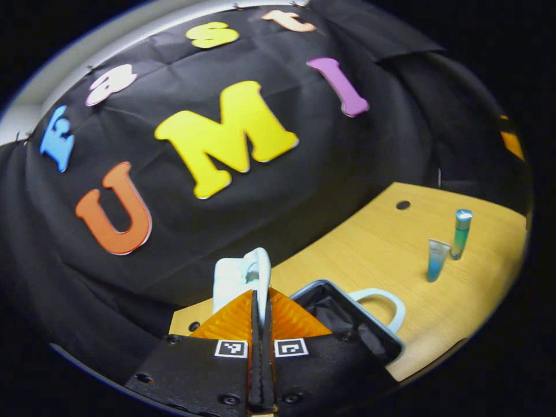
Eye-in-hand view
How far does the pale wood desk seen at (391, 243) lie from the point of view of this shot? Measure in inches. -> 17.1 in
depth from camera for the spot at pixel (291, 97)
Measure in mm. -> 463 mm
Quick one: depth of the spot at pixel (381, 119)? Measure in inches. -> 21.0 in
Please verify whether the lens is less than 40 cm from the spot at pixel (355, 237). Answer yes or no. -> No
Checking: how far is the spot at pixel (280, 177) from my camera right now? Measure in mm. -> 516 mm
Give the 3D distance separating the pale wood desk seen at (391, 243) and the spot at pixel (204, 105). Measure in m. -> 0.685 m
